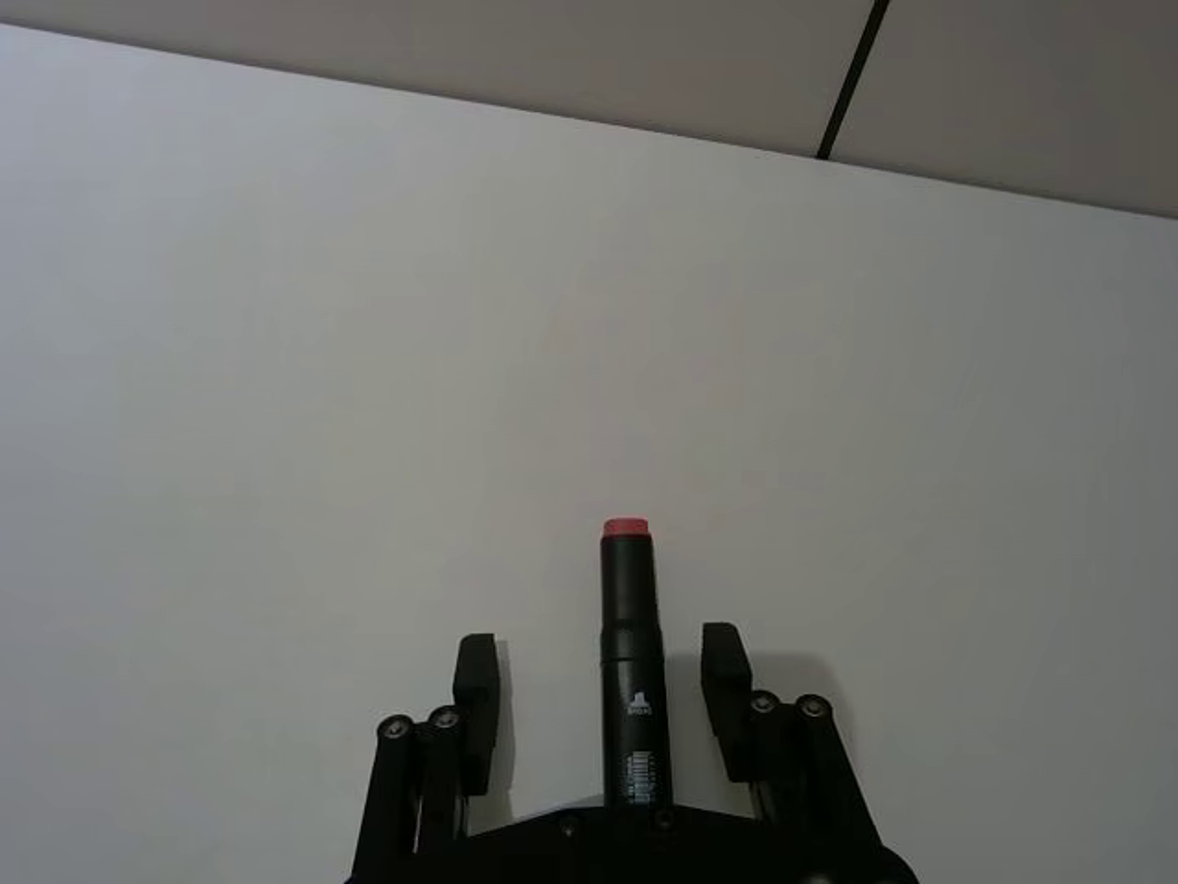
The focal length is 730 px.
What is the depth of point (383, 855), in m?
0.115
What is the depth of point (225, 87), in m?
0.279
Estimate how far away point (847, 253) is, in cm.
26.0
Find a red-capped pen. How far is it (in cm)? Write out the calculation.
Pixel: (628, 617)
Opposite edges: (600, 663), (662, 661)
Span in the image = √((662 - 600)² + (663 - 661)²) = 62 px
Physical span ≈ 1.4 cm
Depth = focal length × physical span / span in the image = 730 × 1.4 / 62 = 16.5 cm
